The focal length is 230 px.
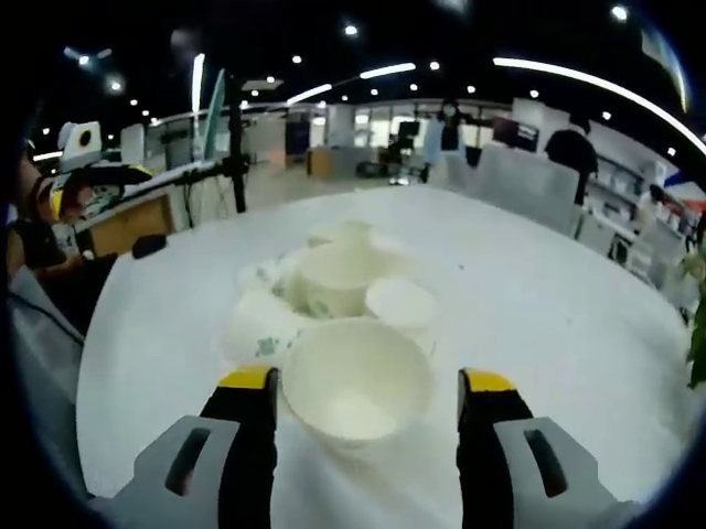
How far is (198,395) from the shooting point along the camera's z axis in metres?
0.14

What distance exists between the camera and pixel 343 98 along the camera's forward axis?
183.38 inches

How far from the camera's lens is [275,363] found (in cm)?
14.6

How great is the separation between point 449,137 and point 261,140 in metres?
4.52

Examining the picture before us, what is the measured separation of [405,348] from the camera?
0.372 ft

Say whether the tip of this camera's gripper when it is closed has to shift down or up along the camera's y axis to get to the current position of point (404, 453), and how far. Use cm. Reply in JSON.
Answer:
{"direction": "down", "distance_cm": 7.6}

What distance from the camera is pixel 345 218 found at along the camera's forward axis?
0.53 meters

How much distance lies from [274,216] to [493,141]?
8.870 ft

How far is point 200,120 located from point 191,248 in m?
5.94

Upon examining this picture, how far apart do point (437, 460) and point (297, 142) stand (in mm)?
6037

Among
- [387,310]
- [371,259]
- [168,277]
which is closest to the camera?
[387,310]

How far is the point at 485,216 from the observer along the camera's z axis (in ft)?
2.17

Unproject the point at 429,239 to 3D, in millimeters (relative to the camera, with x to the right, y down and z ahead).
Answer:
(131, -57, 453)

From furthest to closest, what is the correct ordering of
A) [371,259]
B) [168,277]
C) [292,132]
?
[292,132], [168,277], [371,259]

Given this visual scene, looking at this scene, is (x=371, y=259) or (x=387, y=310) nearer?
(x=387, y=310)

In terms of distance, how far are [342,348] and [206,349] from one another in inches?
6.61

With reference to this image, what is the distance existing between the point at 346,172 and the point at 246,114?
3.02m

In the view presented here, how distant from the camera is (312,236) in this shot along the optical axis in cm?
24.0

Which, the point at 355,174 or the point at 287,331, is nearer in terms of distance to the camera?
the point at 287,331

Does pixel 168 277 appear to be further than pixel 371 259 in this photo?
Yes

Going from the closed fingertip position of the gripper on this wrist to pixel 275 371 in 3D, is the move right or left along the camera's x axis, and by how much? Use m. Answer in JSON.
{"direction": "left", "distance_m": 0.054}

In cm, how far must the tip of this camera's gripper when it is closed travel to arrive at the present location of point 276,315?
8.4

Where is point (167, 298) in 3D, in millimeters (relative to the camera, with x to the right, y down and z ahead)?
(-281, 43, 246)

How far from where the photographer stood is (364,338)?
12.2 cm

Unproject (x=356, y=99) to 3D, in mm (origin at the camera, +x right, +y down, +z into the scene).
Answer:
(-173, -4145, 4679)

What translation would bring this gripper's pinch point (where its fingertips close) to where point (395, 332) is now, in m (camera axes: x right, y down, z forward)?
(0.006, -0.021, -0.006)

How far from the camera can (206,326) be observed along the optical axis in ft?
0.70
